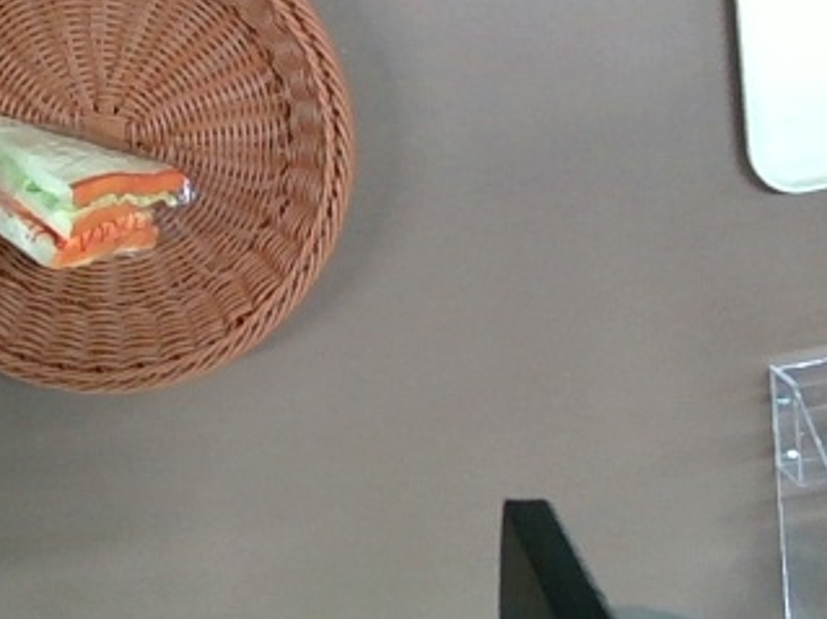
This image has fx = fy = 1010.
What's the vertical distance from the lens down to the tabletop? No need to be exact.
62cm
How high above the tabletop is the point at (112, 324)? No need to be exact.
2cm
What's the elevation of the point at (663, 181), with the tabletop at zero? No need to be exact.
0cm
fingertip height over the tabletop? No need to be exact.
47cm
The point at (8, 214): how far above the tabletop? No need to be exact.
8cm
